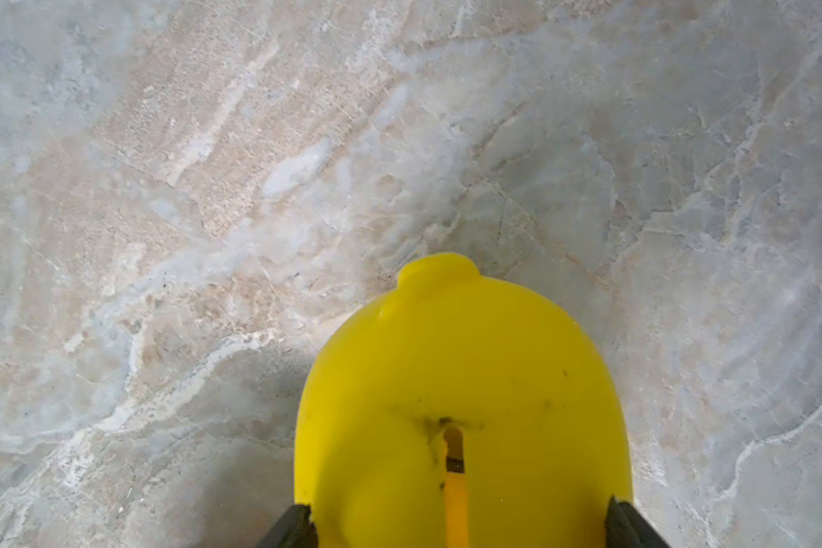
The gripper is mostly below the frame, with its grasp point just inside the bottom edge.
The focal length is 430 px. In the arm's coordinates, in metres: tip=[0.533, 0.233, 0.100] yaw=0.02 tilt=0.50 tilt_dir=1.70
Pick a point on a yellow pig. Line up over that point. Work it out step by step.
Yellow pig: pixel (456, 357)
Going straight down, the gripper lands at: (451, 528)
Gap right in the picture ≈ 0.002 m
Gap up in the picture ≈ 0.036 m
Picture right, in the arm's axes = (cos(yaw), sin(yaw)) = (cos(0.02), sin(0.02)) = (1.000, 0.020)
Picture up, in the arm's axes = (-sin(yaw), cos(yaw)) = (-0.020, 1.000)
Move = gap right × picture right + gap up × picture up = 0.002 × (1.000, 0.020) + 0.036 × (-0.020, 1.000) = (0.001, 0.036) m
Target = tip + move = (0.533, 0.233) + (0.001, 0.036) = (0.534, 0.269) m
Length of the move = √(0.001² + 0.036²) = 0.036 m
Already lined up (within 0.02 m)? 0.036 ≥ 0.02, so no
